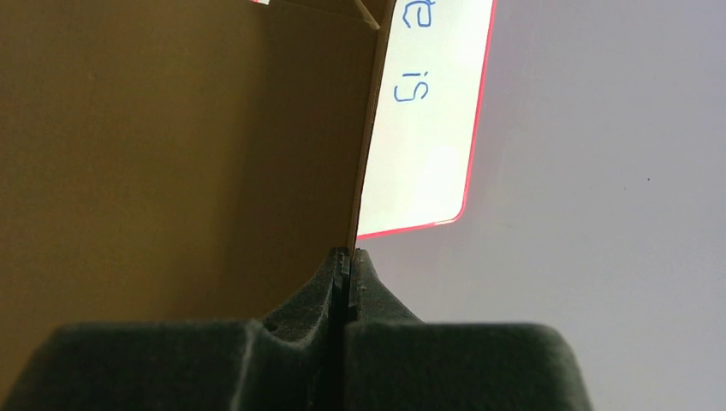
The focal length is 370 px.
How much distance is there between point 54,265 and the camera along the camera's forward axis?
191mm

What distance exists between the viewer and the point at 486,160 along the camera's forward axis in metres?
0.56

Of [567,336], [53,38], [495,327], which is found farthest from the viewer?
[567,336]

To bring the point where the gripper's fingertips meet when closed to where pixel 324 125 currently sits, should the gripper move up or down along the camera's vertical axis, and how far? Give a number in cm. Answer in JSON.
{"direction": "up", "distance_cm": 6.1}

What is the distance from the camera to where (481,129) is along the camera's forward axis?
1.804ft

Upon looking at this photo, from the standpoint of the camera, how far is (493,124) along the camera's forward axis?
0.55m

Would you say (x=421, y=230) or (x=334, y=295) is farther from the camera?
(x=421, y=230)

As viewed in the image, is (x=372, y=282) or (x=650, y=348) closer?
(x=372, y=282)

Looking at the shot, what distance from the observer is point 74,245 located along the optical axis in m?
0.19

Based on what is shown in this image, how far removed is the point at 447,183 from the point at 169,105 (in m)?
0.40

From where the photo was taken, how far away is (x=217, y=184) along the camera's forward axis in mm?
192

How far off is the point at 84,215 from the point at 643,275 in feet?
2.07

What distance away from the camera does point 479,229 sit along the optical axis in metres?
0.57

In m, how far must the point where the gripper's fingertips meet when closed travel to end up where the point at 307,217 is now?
0.05

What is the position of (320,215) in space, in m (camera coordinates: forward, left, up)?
(0.190, 0.023, -0.004)

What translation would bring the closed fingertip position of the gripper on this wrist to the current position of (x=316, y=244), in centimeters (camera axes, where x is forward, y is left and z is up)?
(4.1, 2.0, 0.0)

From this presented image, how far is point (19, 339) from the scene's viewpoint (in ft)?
0.63

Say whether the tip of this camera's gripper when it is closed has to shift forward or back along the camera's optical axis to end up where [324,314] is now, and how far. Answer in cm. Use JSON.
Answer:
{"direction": "back", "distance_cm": 6.8}

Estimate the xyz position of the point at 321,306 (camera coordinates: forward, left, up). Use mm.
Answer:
(86, 10, -23)

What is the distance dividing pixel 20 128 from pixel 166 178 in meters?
0.07

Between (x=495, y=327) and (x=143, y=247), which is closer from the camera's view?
(x=495, y=327)

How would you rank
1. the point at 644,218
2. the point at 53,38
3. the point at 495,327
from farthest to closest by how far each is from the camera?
1. the point at 644,218
2. the point at 53,38
3. the point at 495,327

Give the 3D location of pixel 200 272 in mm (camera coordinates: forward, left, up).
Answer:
(195, 87, -34)

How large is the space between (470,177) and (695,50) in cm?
31.6

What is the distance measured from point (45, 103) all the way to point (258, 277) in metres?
0.14

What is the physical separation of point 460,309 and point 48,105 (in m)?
0.56

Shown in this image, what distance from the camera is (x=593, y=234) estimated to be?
20.76 inches
